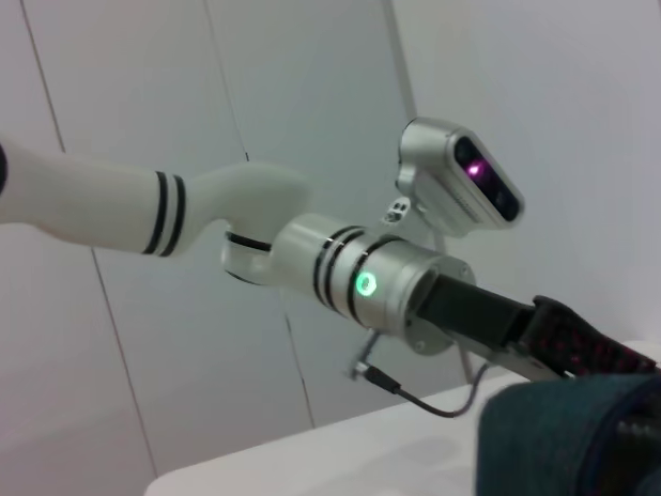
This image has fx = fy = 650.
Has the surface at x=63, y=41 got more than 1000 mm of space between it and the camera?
Yes

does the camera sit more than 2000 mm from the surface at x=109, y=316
No

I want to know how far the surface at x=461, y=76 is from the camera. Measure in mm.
1019 mm

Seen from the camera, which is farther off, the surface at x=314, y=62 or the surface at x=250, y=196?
The surface at x=314, y=62

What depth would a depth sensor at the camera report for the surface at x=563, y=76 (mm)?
761 mm

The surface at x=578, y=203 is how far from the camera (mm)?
796 mm

